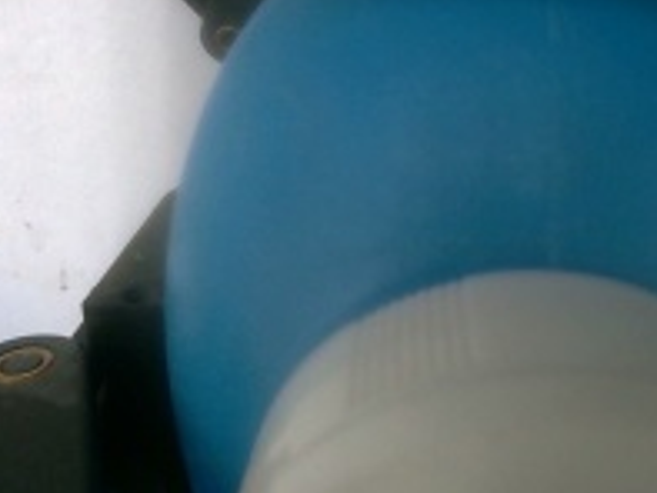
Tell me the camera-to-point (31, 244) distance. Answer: 32.5 cm
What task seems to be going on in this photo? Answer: The gripper seems to be reaching for or handling a blue object with a ridged, pale cap-like part.
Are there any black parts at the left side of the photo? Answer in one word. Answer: Yes
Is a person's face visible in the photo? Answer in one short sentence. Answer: No, there is no face in view.
